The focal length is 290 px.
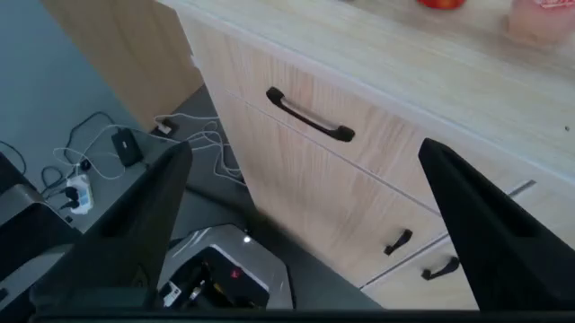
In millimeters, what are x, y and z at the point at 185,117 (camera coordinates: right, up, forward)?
(-535, 229, 1563)

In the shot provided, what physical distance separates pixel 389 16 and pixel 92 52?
1209mm

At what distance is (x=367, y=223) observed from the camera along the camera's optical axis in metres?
0.556

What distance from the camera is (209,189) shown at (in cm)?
137.4

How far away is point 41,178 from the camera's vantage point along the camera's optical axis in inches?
57.44

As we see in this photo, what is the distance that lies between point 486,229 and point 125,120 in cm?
173.2

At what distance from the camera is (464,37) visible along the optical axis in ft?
1.023

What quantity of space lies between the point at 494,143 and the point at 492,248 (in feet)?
0.757

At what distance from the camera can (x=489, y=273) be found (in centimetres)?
8.1

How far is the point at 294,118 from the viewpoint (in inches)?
15.23

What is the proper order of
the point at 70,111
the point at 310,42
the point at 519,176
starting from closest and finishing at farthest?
the point at 519,176, the point at 310,42, the point at 70,111

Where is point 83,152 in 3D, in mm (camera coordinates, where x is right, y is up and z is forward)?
(-1037, 40, 1489)

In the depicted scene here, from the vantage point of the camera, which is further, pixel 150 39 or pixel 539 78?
pixel 150 39

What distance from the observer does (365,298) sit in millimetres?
1099

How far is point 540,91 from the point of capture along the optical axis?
10.94 inches

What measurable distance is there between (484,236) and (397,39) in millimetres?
290

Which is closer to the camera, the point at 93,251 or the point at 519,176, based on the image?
the point at 93,251

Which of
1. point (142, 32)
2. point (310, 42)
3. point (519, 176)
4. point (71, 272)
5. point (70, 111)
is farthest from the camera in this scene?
point (70, 111)

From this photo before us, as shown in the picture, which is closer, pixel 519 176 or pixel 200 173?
pixel 519 176

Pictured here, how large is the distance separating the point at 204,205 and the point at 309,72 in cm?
114.4

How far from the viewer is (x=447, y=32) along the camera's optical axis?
0.316 metres

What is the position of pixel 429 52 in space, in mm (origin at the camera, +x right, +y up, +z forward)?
(152, 115, 307)
